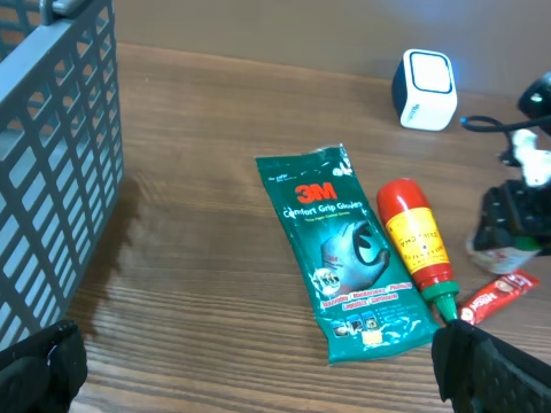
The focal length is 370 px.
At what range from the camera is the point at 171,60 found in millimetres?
682

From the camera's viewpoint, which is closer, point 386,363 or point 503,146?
point 386,363

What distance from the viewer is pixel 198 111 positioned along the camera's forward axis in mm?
601

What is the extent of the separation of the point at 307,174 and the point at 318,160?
35 mm

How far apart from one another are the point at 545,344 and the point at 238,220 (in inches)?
15.29

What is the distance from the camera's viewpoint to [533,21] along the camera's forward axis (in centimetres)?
66.2

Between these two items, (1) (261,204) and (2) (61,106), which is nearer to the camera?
(2) (61,106)

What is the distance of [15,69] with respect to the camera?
0.644 ft

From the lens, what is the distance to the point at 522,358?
72 mm

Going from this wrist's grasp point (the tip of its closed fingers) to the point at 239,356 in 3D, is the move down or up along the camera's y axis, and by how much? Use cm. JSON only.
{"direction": "down", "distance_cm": 11.6}

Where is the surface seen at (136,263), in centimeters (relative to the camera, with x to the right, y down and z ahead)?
(-15.8, 6.4, 41.6)

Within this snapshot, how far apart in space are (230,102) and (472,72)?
486 mm

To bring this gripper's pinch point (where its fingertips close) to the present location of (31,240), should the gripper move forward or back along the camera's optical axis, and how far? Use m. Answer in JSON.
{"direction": "forward", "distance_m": 0.156}

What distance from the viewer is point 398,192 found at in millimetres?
476

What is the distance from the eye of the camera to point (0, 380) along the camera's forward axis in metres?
0.065

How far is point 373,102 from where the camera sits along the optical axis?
691 millimetres

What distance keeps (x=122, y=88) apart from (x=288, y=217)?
0.368 m

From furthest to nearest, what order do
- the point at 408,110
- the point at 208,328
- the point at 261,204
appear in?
the point at 408,110
the point at 261,204
the point at 208,328

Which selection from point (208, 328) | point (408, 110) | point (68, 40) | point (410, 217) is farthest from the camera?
point (408, 110)

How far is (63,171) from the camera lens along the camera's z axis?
11.07 inches

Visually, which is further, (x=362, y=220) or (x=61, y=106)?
(x=362, y=220)

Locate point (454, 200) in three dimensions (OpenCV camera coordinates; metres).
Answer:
(0.266, -0.009, 0.560)

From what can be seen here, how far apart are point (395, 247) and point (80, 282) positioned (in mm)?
365

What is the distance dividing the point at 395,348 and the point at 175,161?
366 millimetres

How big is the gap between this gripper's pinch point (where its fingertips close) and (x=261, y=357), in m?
0.303

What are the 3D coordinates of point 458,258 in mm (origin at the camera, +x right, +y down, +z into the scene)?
(240, 69, 493)

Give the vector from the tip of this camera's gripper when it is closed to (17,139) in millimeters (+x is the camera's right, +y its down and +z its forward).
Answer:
(-144, -72, 112)
